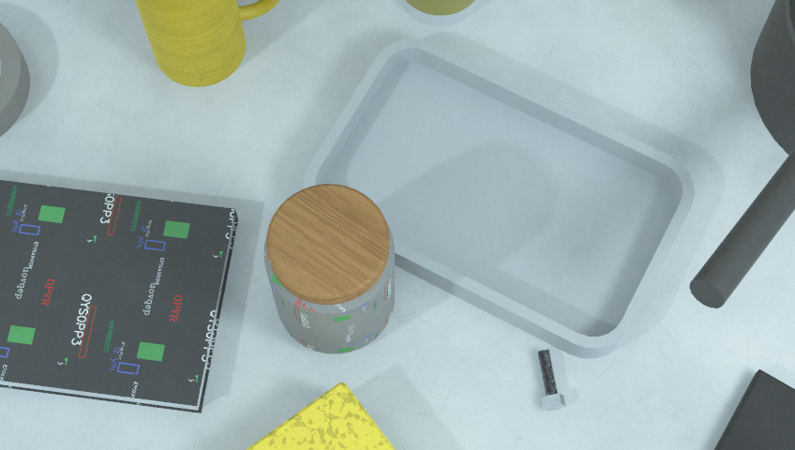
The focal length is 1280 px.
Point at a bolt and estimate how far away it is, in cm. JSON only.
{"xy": [549, 383], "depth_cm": 81.3}
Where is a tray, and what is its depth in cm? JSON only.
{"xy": [508, 195], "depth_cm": 86.9}
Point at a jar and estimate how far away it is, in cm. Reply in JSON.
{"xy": [331, 268], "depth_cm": 73.5}
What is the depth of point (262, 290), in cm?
84.6
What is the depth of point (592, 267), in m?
0.85
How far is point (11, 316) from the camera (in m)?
0.82
